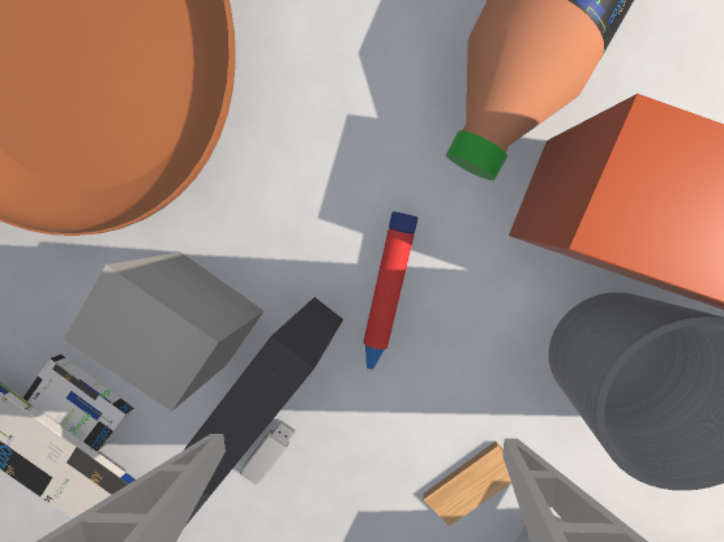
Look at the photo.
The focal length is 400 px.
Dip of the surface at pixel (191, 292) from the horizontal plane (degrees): 90
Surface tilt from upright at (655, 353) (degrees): 90
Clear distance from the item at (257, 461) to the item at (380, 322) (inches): 2.8
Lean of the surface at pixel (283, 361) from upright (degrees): 90
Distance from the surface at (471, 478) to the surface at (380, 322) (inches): 5.3
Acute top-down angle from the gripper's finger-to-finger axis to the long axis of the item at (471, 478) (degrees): 42
